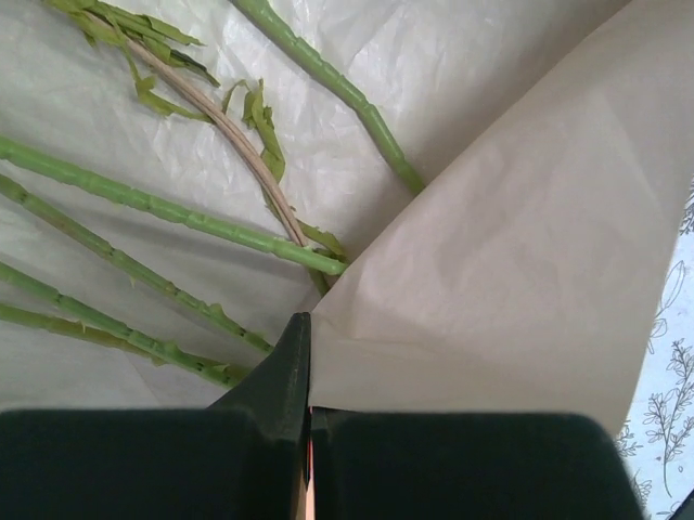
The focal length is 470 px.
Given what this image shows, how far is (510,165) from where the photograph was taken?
0.495ft

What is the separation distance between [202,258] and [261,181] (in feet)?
0.106

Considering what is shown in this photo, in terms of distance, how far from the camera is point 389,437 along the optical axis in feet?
0.107

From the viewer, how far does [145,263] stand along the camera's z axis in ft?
0.486

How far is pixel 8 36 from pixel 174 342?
103 mm

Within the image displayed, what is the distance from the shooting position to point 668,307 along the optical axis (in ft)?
0.651

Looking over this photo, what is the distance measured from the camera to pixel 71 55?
0.416 feet

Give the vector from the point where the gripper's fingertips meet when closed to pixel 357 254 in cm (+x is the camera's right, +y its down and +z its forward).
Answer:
(1.4, -2.2, 1.2)

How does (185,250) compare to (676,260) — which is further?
(676,260)

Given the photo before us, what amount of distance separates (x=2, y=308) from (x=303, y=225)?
3.96 inches

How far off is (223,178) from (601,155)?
0.406 ft

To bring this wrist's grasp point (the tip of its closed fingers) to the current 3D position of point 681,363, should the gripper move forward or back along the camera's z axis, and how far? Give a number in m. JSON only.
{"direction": "forward", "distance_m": 0.060}

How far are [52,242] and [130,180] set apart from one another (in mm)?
32

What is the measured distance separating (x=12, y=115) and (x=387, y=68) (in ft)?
0.366

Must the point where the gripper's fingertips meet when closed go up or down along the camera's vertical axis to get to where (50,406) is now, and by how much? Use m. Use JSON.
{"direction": "down", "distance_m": 0.031}

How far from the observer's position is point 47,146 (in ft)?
0.434

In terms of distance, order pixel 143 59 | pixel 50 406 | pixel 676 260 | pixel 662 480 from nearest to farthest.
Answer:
pixel 143 59
pixel 50 406
pixel 676 260
pixel 662 480

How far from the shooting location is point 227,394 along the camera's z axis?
0.083m

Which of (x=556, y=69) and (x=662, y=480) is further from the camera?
(x=662, y=480)

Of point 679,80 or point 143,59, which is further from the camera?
point 679,80

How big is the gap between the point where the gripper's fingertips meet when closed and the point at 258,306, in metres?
0.023

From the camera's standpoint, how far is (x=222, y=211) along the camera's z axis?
0.148m

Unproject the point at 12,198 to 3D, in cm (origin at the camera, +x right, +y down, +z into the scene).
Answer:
(-10.1, -1.9, 13.4)

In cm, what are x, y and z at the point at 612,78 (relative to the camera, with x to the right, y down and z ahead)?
(8.3, -5.7, 15.1)

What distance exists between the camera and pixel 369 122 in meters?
0.149

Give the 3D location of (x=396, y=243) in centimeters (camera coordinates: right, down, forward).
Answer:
(1.5, -0.5, 14.7)

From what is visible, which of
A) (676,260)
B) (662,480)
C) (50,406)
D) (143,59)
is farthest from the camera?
(662,480)
